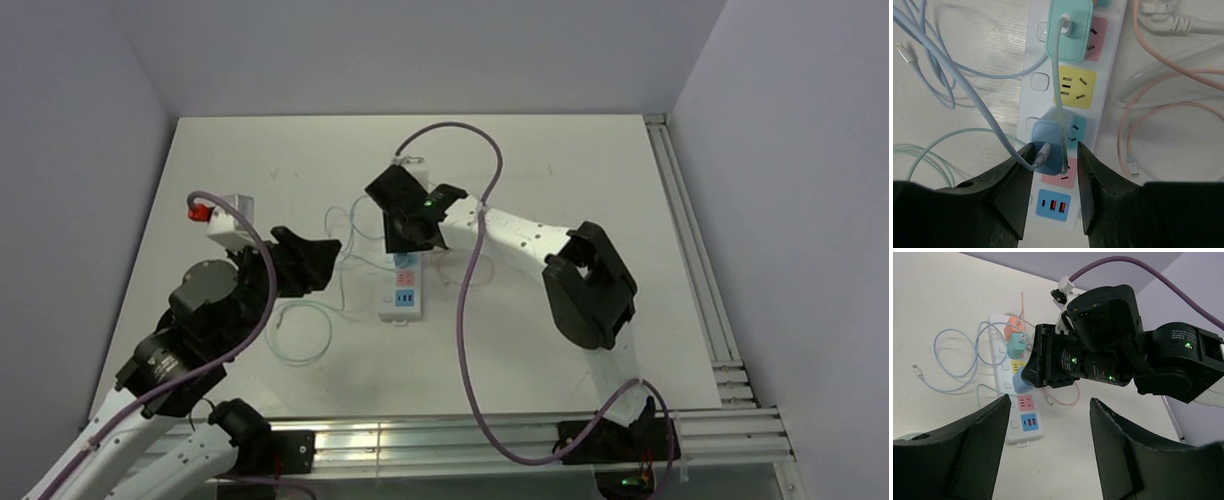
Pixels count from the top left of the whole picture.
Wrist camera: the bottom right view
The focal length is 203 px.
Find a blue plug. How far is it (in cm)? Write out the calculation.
Position in the image: (1020, 381)
Edge pixels: (1016, 372), (1026, 391)
Size in pixels = √((1026 - 1016)² + (391 - 372)²) = 21 px
Physical size ≈ 4.4 cm
Distance from the camera = focal length × physical size / size in pixels = 203 × 4.4 / 21 = 42.5 cm
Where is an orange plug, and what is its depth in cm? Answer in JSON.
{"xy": [1011, 330], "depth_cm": 44.8}
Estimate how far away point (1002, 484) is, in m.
0.36
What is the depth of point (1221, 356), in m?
0.21
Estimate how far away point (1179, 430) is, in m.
0.74
